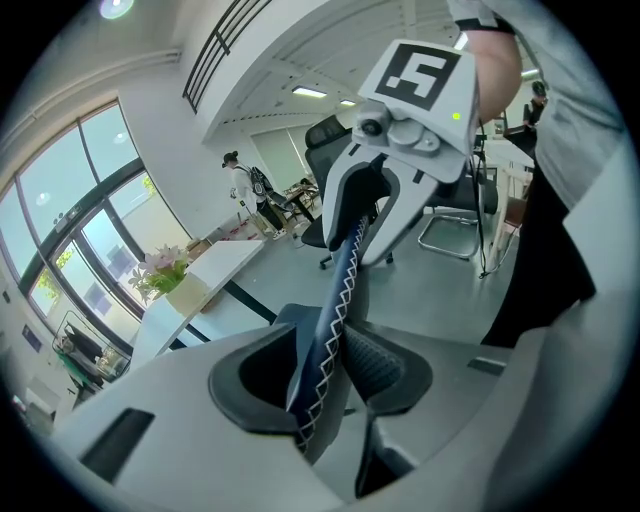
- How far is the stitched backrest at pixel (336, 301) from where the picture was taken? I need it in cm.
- 10.5 cm
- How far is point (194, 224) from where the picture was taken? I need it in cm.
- 232.8 cm
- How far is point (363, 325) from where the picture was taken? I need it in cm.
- 8.8 cm
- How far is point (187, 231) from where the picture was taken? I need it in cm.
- 225.3 cm
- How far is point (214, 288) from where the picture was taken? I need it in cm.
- 40.6 cm
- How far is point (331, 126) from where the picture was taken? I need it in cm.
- 91.5 cm
